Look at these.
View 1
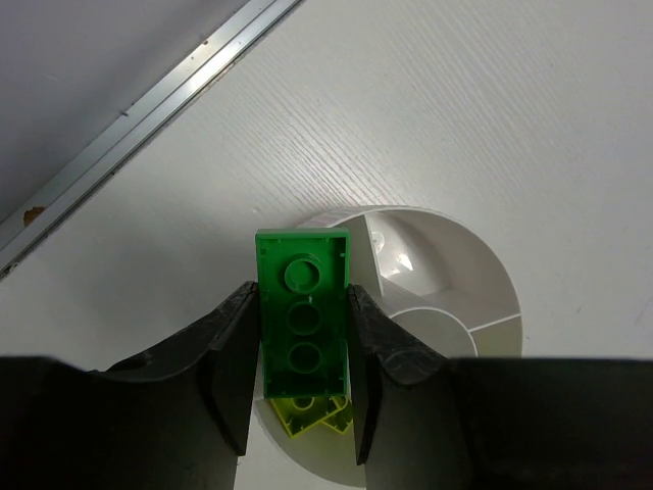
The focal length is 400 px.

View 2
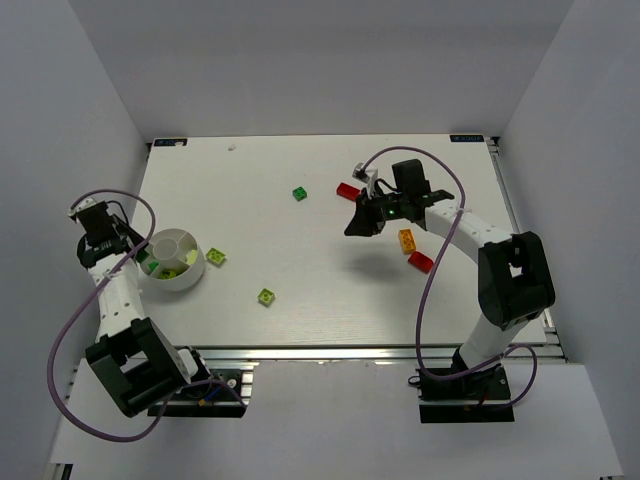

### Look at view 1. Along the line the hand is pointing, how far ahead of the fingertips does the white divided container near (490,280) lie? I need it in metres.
Approximately 0.044 metres

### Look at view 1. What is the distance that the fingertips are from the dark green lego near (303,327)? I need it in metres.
Approximately 0.013 metres

